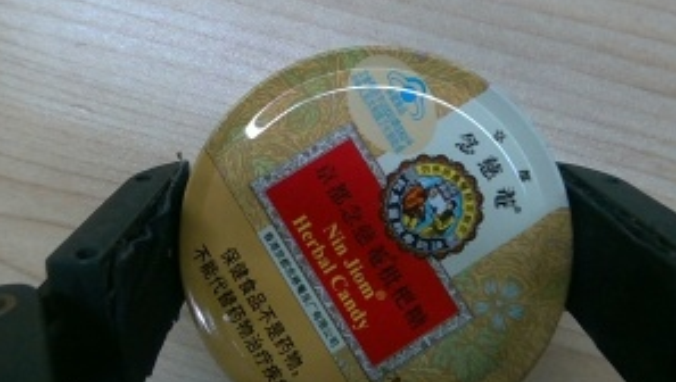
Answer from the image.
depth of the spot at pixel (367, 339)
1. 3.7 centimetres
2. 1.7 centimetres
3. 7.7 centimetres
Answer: 3.
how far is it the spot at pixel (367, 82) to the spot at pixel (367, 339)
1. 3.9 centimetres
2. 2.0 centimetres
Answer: 1.
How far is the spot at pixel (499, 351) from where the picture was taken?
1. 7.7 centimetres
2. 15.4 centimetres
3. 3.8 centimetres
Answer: 1.
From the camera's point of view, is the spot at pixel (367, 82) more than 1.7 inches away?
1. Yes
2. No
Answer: 1.
